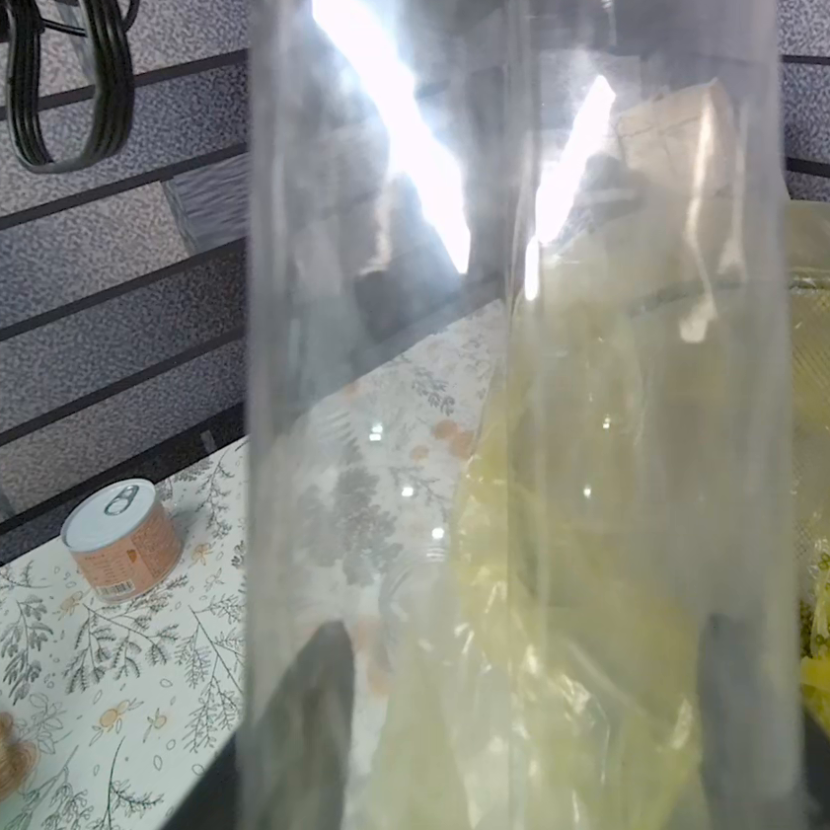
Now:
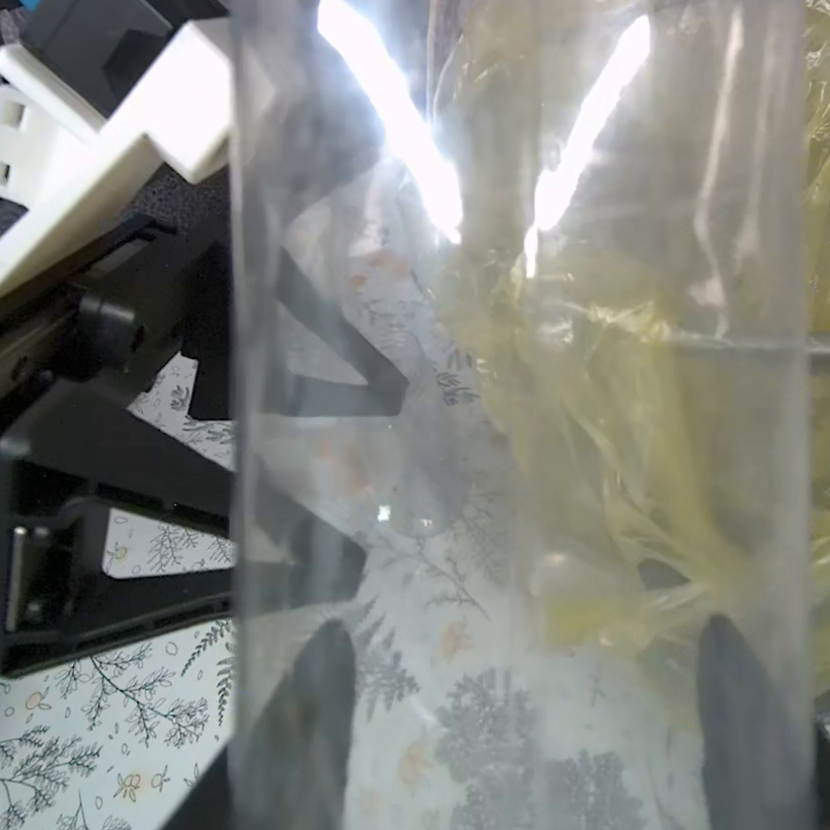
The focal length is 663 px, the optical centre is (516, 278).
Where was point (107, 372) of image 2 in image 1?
moved
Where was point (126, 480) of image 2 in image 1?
moved
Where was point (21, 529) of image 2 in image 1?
moved
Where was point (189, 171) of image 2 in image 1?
moved
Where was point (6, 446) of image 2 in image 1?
moved
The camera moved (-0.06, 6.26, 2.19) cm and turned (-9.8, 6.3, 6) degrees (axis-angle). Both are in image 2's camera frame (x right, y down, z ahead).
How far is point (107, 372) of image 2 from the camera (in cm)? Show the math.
In image 1: it moved, so can't triangulate
Depth by eye ~ 16.4 cm
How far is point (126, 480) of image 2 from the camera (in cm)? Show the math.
In image 1: it moved, so can't triangulate
Depth by eye ~ 14.7 cm
